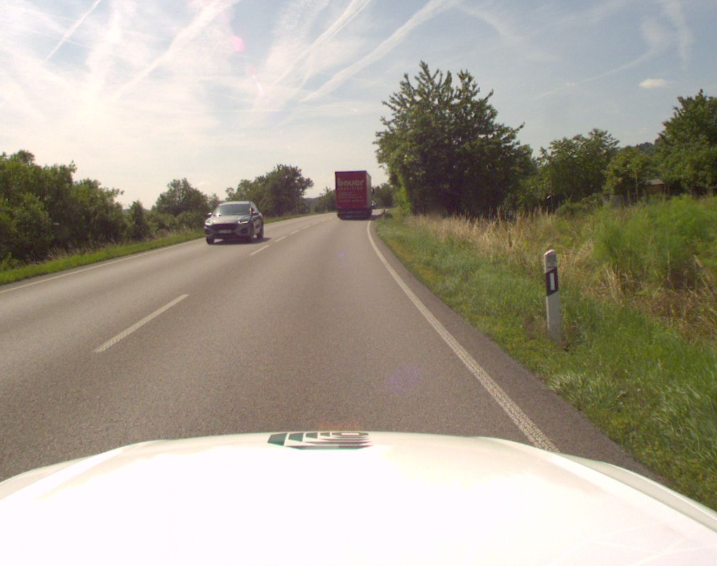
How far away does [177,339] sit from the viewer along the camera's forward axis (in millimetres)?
6860

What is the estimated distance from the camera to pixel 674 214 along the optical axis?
11.7m

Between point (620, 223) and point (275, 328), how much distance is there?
6.93 meters

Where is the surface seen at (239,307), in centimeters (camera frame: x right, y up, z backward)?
(-175, -33, -895)

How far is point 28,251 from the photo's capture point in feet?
78.2

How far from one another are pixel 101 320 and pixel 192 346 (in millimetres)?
2124

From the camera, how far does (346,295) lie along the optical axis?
10.1 m

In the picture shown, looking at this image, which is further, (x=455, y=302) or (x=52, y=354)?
(x=455, y=302)

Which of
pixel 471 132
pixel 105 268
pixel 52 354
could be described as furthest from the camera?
pixel 471 132

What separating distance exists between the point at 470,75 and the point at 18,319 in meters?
30.8

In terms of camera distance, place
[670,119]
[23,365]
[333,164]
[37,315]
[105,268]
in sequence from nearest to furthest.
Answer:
[23,365], [37,315], [105,268], [333,164], [670,119]

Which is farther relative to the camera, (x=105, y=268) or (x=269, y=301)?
(x=105, y=268)

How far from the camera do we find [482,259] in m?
13.6

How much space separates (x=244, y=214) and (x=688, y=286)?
18.9m

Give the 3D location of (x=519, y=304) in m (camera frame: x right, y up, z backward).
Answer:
(2.08, -0.24, -8.37)

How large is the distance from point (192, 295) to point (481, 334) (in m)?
5.10

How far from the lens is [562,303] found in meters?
7.63

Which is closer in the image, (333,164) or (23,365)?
(23,365)

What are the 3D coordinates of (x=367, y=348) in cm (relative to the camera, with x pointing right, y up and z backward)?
(7, -64, -651)

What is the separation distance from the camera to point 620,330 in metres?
6.44

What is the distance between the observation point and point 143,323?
7881 millimetres

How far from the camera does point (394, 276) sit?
12.3 m

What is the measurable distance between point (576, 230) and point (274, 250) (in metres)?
8.91
